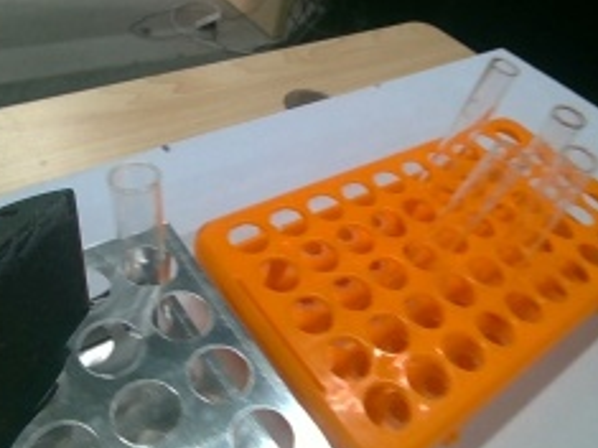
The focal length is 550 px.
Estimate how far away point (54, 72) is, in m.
1.531
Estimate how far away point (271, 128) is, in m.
0.387
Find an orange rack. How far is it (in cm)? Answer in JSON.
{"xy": [398, 324], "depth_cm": 22.5}
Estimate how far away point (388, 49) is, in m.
0.563
